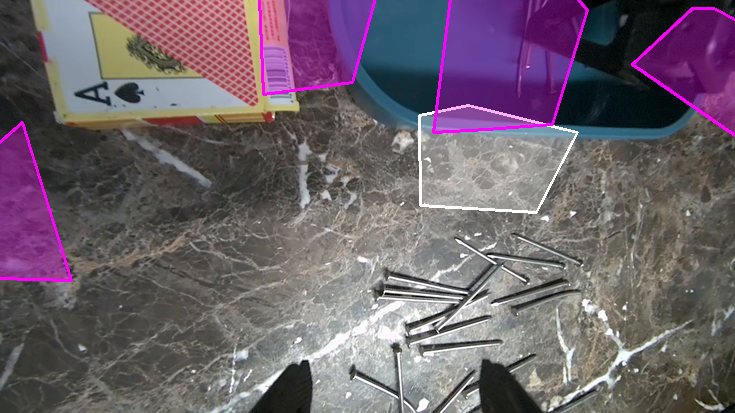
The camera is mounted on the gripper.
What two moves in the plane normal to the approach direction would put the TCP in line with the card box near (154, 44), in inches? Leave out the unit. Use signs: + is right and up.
[-4.8, 3.8]

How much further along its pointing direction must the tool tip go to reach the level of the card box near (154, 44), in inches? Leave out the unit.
3.9

